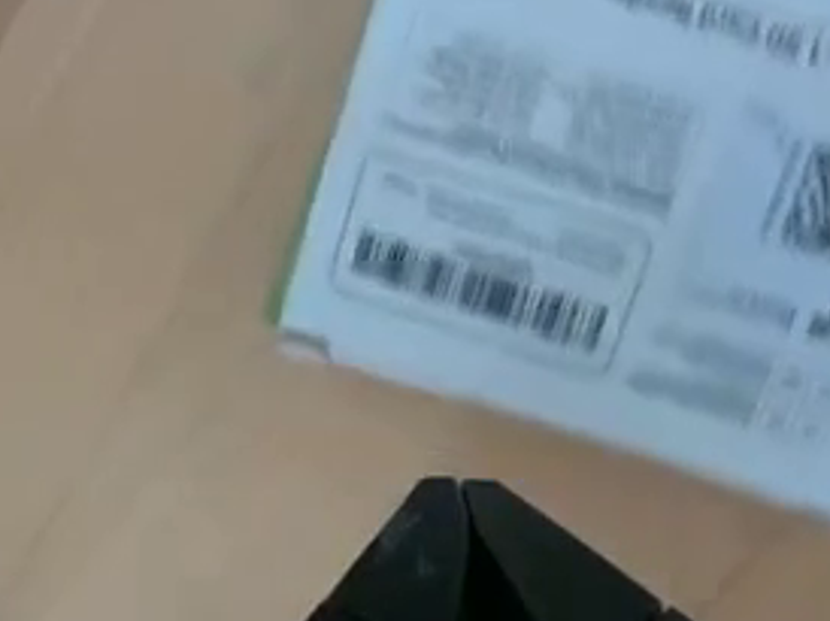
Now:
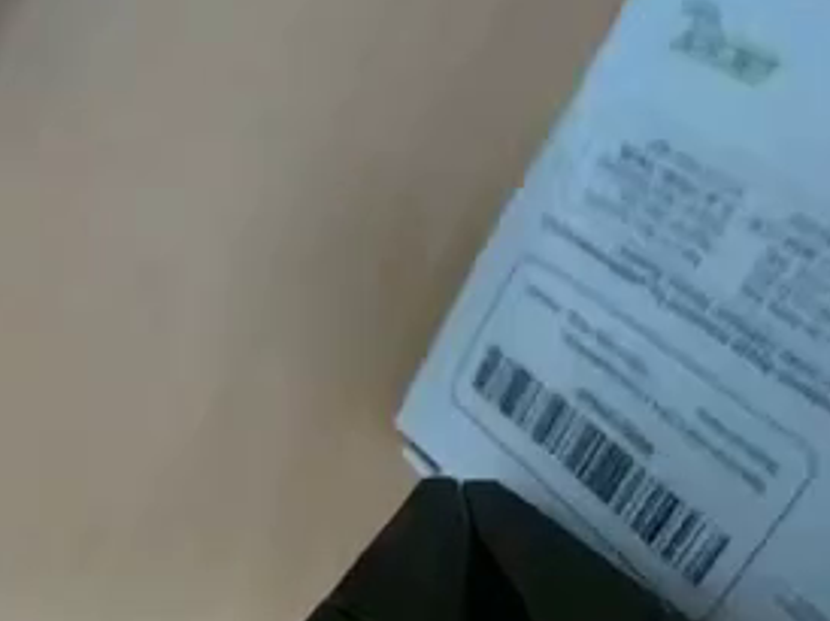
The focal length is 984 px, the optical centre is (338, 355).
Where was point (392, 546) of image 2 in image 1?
on the gripper
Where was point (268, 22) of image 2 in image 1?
out of view
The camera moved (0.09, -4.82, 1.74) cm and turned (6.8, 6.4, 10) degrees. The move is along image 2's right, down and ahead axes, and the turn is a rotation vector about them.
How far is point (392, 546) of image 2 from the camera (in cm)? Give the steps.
In image 1: it moves with the camera, so can't triangulate
Estimated depth ≈ 8.5 cm
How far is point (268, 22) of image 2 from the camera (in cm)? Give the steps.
In image 1: out of view, so can't triangulate
Estimated depth ≈ 12.9 cm
